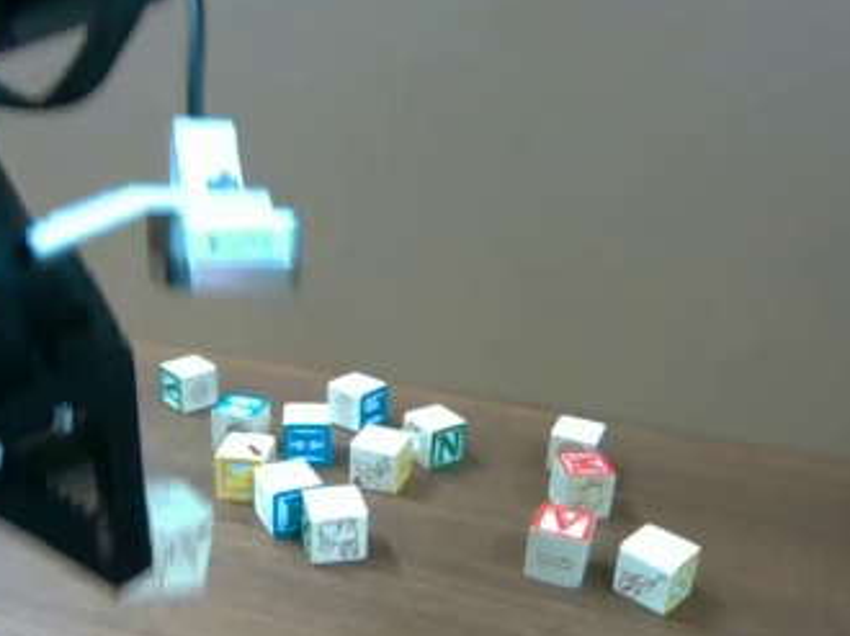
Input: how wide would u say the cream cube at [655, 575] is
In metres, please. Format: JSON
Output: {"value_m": 0.040}
